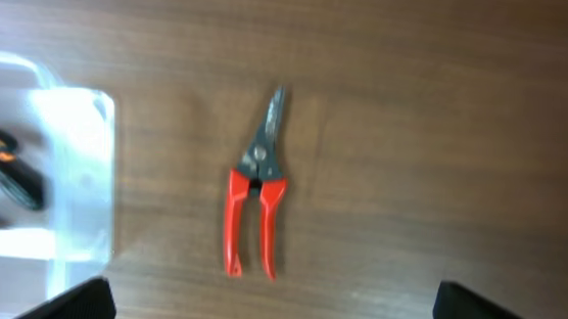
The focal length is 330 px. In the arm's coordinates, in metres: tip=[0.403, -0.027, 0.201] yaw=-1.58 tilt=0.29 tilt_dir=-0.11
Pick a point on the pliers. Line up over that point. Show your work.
Pliers: at (255, 179)
Where the gripper would land: (269, 184)
Error right in the image ≈ -0.012 m
Error up in the image ≈ 0.004 m
Image right, in the arm's axes = (cos(yaw), sin(yaw)) = (cos(-1.58), sin(-1.58)) = (-0.009, -1.000)
Image up, in the arm's axes = (-sin(yaw), cos(yaw)) = (1.000, -0.009)
Move = error right · image right + error up · image up = -0.012 · (-0.009, -1.000) + 0.004 · (1.000, -0.009) = (0.004, 0.012) m
Target = tip + move = (0.403, -0.027) + (0.004, 0.012) = (0.407, -0.015) m
Length of the move = √(0.004² + 0.012²) = 0.013 m
Lined up to begin with (within 0.02 m)? 0.013 < 0.02, so yes
